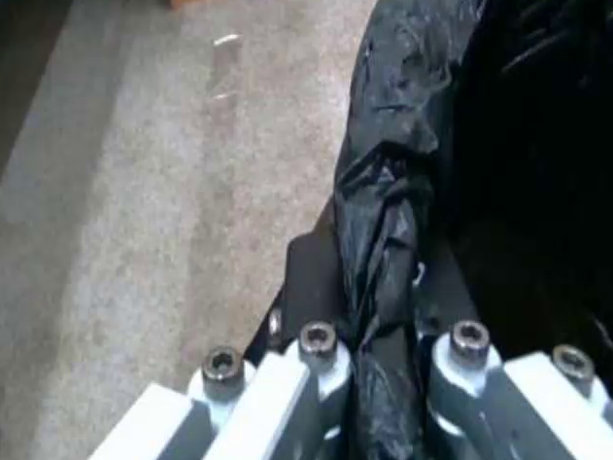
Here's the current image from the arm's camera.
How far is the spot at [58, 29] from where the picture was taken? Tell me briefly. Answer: The camera sees the spot at [58, 29] at a depth of 0.929 m.
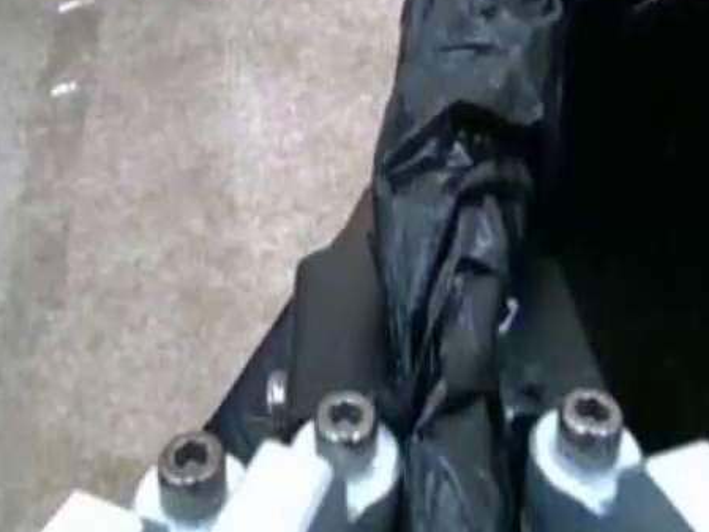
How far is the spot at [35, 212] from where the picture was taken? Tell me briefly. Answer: The camera sees the spot at [35, 212] at a depth of 0.625 m.
